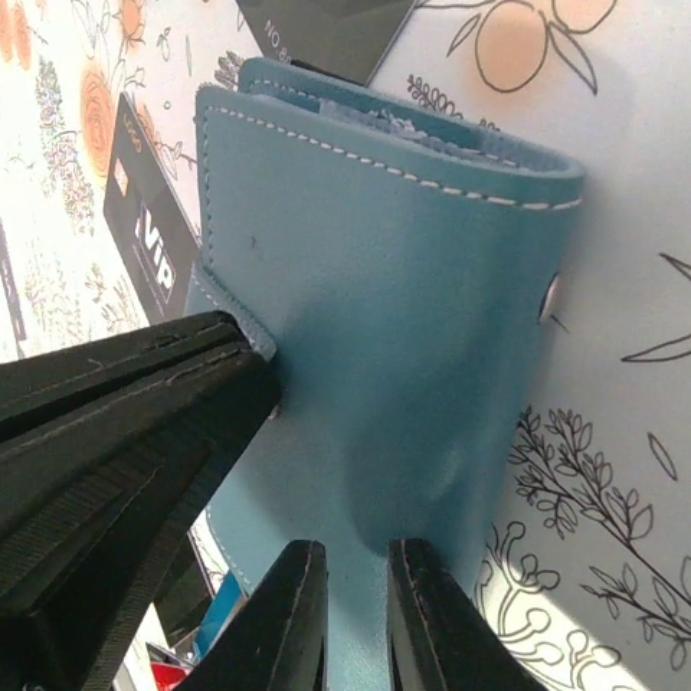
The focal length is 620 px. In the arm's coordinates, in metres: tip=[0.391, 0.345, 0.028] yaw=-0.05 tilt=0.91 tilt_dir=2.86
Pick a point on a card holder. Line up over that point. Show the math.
Card holder: pixel (387, 215)
Going straight down, the gripper lands at: (380, 564)
Gap right in the image ≈ 0.008 m
Gap up in the image ≈ 0.053 m
Image right, in the arm's axes = (cos(yaw), sin(yaw)) = (cos(-0.05), sin(-0.05)) = (0.999, -0.050)
Image up, in the arm's axes = (-sin(yaw), cos(yaw)) = (0.050, 0.999)
Move = gap right × image right + gap up × image up = 0.008 × (0.999, -0.050) + 0.053 × (0.050, 0.999) = (0.011, 0.053) m
Goal = tip + move = (0.391, 0.345) + (0.011, 0.053) = (0.402, 0.398) m
Distance to move = √(0.011² + 0.053²) = 0.054 m
Already lined up (within 0.02 m)? 0.054 ≥ 0.02, so no
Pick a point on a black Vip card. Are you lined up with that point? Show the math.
Black Vip card: pixel (146, 219)
Going straight down, the gripper lands at: (380, 564)
Gap right in the image ≈ -0.129 m
Gap up in the image ≈ 0.049 m
Image right, in the arm's axes = (cos(yaw), sin(yaw)) = (cos(-0.05), sin(-0.05)) = (0.999, -0.050)
Image up, in the arm's axes = (-sin(yaw), cos(yaw)) = (0.050, 0.999)
Move = gap right × image right + gap up × image up = -0.129 × (0.999, -0.050) + 0.049 × (0.050, 0.999) = (-0.126, 0.055) m
Goal = tip + move = (0.391, 0.345) + (-0.126, 0.055) = (0.265, 0.400) m
Distance to move = √((-0.126)² + 0.055²) = 0.137 m
Lined up (within 0.02 m)? 0.137 ≥ 0.02, so no
